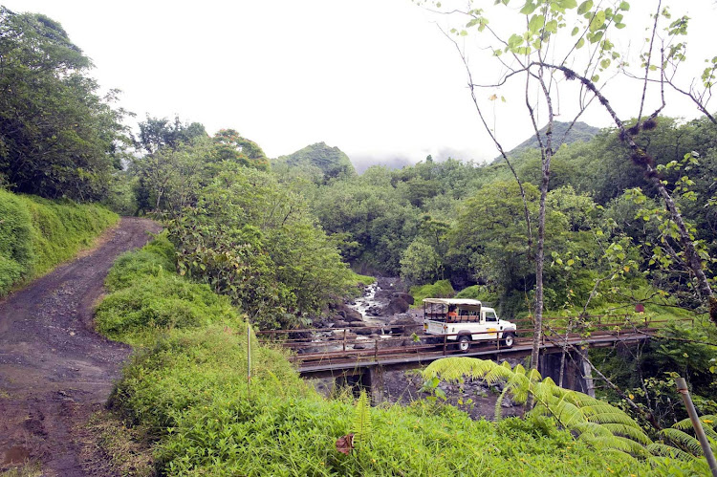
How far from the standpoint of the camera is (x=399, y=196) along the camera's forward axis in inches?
2283

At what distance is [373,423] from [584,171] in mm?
37659

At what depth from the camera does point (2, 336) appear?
33.1 feet

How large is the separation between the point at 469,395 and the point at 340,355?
25.5 ft

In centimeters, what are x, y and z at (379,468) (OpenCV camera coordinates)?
(19, 209, 328)

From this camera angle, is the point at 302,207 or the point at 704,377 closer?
the point at 704,377

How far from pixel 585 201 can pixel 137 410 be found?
25.1 meters

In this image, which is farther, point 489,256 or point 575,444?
point 489,256

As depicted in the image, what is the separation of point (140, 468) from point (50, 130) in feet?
60.5

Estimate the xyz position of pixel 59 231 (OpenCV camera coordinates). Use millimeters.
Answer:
(-14339, -321, 17391)

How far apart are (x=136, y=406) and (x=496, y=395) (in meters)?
16.4

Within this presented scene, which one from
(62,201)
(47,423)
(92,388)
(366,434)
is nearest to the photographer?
(366,434)

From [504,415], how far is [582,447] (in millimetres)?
12122

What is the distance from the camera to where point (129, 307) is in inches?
484

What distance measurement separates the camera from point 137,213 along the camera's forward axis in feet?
102

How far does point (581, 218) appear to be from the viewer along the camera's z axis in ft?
77.3

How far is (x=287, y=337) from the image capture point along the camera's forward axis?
572 inches

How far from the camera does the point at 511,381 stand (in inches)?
256

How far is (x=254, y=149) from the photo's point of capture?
44.2 metres

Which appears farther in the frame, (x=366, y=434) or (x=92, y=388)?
(x=92, y=388)

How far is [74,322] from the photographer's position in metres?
12.0

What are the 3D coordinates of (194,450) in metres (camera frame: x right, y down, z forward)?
(-1.86, 2.40, 4.10)

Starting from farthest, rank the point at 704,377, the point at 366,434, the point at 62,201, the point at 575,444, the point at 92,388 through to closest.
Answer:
the point at 62,201, the point at 704,377, the point at 92,388, the point at 575,444, the point at 366,434
